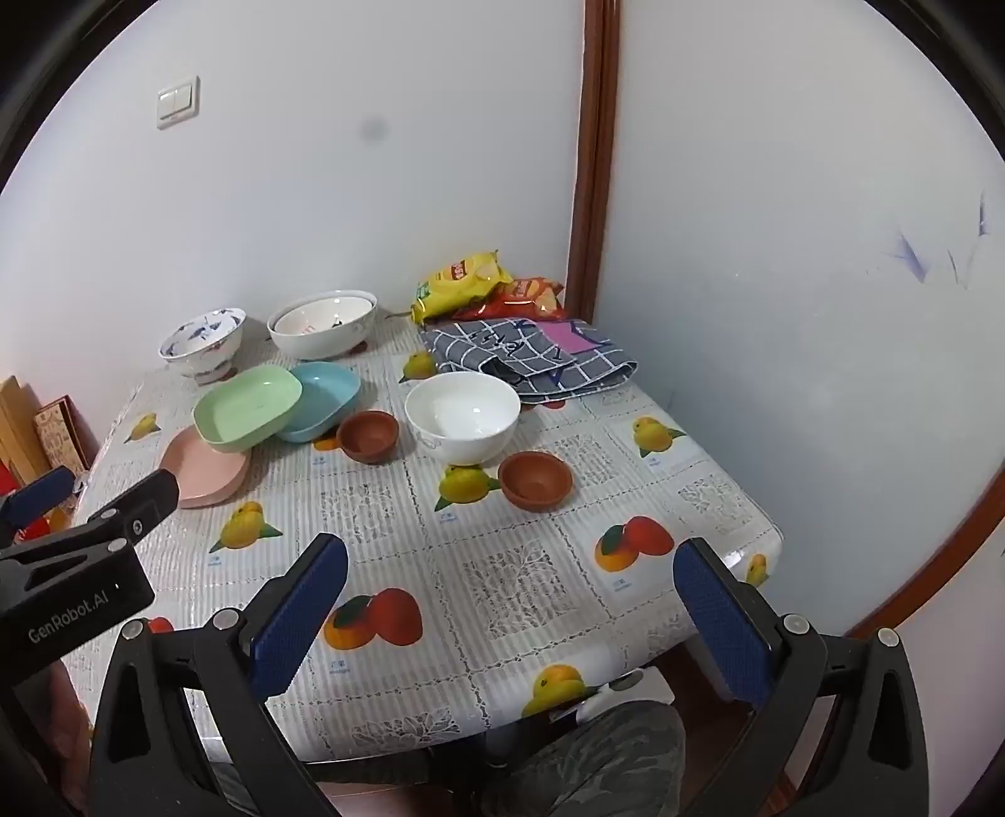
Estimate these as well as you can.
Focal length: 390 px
**how long the grey checked cloth located at (549, 361) in real life**
That's around 28.2 cm.

**For the log: distance between the wide white bowl located at (319, 313) and the grey checked cloth located at (549, 361)?**
Just about 43.7 cm.

**Which of the grey checked cloth located at (549, 361) or the wide white bowl located at (319, 313) is the shorter distance from the camera?**
The grey checked cloth, it seems.

